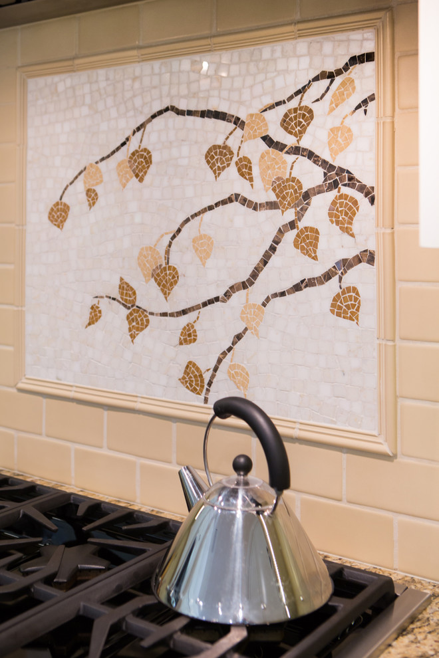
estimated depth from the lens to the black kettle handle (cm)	112
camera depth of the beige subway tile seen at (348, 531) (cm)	134
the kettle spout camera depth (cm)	124
